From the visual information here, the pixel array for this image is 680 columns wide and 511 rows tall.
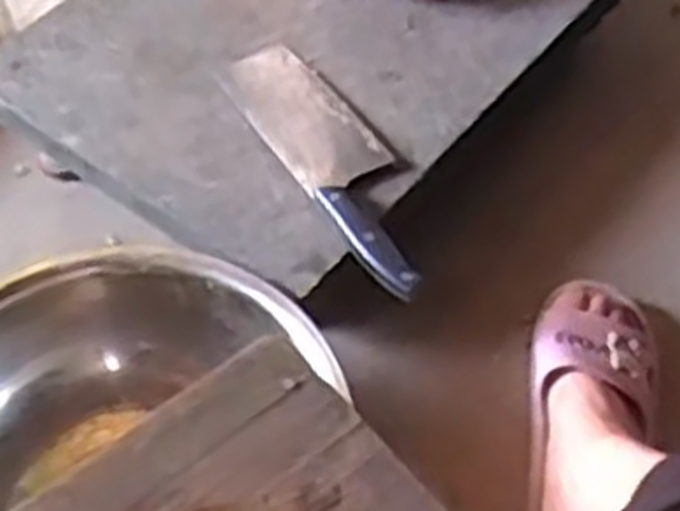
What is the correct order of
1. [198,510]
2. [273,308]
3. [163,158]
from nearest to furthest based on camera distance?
[198,510]
[273,308]
[163,158]

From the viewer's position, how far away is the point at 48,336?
0.876m

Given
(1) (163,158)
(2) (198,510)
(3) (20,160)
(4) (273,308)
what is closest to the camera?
(2) (198,510)

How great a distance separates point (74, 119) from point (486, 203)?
1.309 ft

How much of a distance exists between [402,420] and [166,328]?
214 millimetres

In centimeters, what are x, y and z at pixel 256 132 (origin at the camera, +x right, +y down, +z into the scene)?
(-7.2, -10.7, 105.6)

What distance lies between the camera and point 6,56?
1.140 meters

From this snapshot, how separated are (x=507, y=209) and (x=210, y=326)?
34.1 cm

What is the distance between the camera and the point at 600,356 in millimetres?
969

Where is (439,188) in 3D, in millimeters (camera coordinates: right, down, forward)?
(98, -66, 1199)

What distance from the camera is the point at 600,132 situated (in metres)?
1.171

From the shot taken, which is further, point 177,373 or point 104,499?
point 177,373

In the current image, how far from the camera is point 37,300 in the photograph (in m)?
0.866

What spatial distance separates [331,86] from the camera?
42.74 inches

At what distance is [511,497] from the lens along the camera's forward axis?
0.992 metres

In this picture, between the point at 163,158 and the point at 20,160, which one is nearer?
the point at 163,158

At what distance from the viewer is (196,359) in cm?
101.6

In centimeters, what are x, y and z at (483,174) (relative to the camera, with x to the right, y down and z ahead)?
(14.1, -8.0, 119.2)

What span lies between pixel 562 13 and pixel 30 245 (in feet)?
1.795

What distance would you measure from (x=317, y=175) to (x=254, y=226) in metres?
0.074

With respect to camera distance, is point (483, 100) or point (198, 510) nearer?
point (198, 510)

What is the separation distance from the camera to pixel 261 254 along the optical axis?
3.232ft

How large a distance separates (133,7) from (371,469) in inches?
27.83
